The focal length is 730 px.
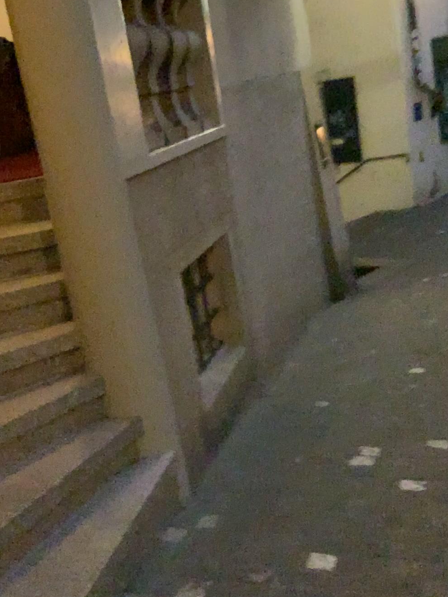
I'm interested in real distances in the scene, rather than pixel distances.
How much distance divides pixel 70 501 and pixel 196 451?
691mm

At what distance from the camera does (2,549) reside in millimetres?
2286

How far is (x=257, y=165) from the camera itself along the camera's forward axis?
4593 mm

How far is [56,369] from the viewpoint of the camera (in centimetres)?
286

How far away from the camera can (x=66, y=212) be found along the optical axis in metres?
2.65

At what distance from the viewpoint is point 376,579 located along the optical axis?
93.4 inches

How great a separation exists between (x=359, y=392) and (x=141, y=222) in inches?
75.9

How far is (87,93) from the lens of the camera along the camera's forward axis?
2.47 m

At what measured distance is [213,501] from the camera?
3013 mm

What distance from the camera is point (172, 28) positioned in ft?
11.2

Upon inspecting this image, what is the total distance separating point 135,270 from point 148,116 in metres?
0.70

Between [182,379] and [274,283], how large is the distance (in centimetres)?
193

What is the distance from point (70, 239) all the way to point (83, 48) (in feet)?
2.25

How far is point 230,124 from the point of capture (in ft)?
13.4

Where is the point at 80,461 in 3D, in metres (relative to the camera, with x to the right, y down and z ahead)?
(-0.51, 0.58, 2.60)

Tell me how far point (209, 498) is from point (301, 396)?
4.23 ft

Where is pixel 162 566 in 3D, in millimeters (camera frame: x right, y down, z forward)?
(-217, 937, 2573)

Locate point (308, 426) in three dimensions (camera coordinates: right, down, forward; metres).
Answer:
(0.43, 0.65, 3.74)
